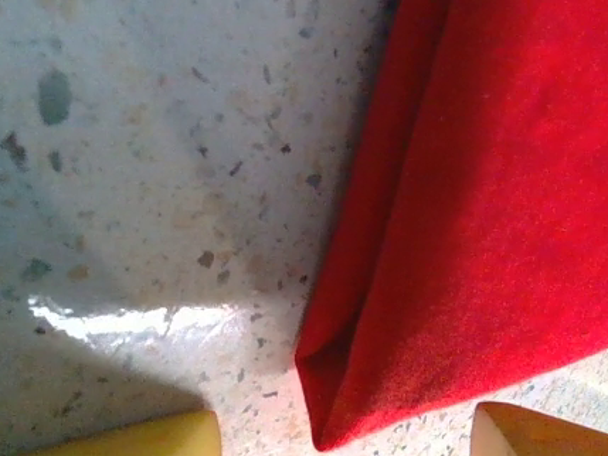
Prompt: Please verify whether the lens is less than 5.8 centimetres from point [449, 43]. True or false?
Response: False

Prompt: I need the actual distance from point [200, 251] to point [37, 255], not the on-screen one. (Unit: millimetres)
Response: The vector from point [200, 251] to point [37, 255] has a length of 20 millimetres.

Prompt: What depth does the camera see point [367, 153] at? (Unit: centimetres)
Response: The distance from the camera to point [367, 153] is 8.3 centimetres.

